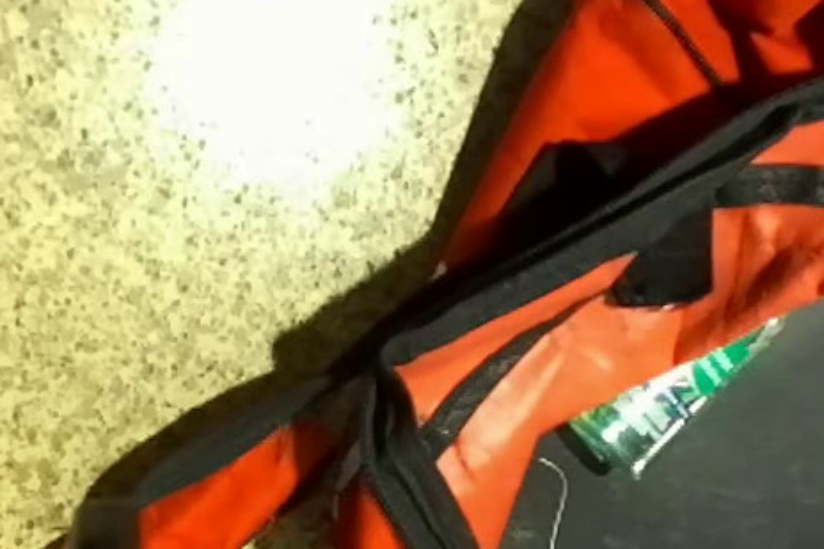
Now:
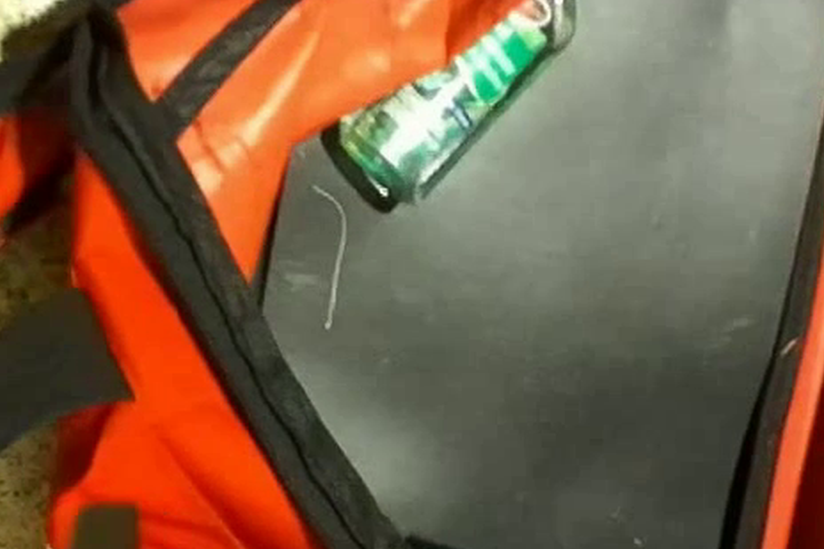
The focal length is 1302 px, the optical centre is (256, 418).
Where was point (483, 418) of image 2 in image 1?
out of view
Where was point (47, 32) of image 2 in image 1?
[318, 345]
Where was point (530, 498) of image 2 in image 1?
out of view
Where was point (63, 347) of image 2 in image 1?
out of view
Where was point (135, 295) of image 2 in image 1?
out of view
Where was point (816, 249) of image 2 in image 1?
out of view
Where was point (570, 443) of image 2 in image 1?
out of view
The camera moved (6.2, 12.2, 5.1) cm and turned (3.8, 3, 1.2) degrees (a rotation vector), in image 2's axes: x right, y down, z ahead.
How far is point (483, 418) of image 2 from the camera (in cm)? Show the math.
Match in image 1: out of view, so can't triangulate
Estimated depth ~ 47.0 cm
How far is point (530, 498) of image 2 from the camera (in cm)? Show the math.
Match in image 1: out of view, so can't triangulate
Estimated depth ~ 48.1 cm
